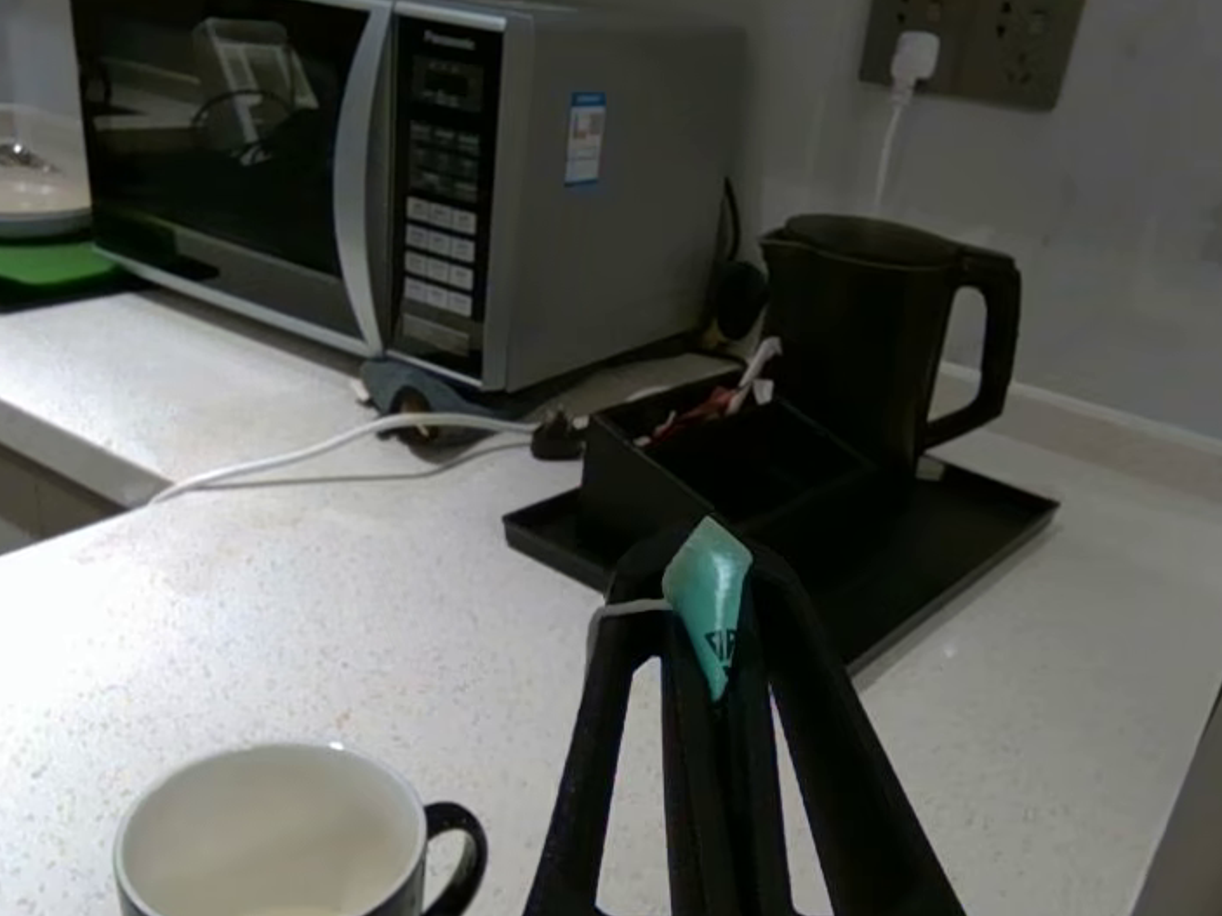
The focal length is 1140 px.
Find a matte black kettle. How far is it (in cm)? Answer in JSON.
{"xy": [870, 278], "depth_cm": 73.2}
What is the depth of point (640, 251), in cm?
96.7
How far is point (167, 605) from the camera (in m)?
0.621
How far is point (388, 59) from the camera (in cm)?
79.3
